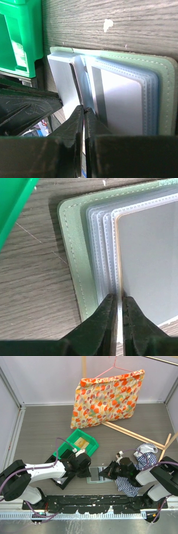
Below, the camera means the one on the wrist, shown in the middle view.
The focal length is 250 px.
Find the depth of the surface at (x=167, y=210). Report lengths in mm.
137mm
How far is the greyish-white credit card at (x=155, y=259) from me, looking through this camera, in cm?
14.8cm
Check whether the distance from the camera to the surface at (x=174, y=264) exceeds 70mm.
yes
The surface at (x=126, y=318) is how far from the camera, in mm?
104mm
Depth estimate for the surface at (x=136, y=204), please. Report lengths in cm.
12.8cm
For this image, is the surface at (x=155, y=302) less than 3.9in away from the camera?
no
